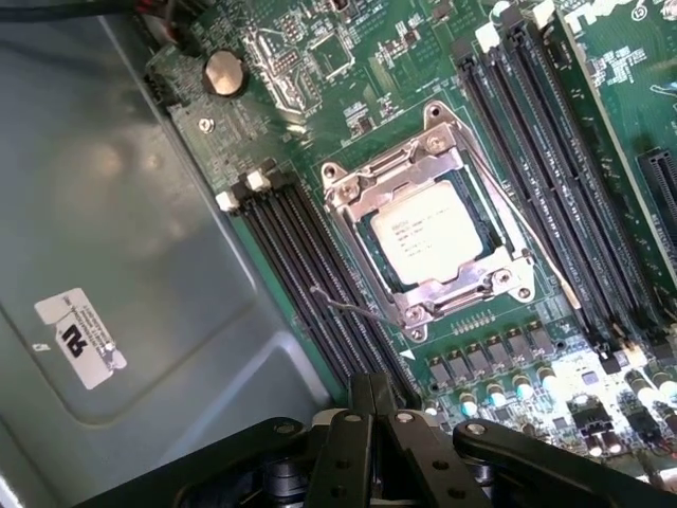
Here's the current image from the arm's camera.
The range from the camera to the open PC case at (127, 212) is 0.168 m.
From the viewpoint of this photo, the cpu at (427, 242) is 0.195 m away.
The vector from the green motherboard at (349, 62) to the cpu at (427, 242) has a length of 0.090 m.
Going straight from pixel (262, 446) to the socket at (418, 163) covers 0.137 m.
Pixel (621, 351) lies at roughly 0.184 m from the camera.
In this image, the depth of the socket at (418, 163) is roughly 0.187 m.
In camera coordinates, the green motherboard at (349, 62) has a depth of 0.190 m.
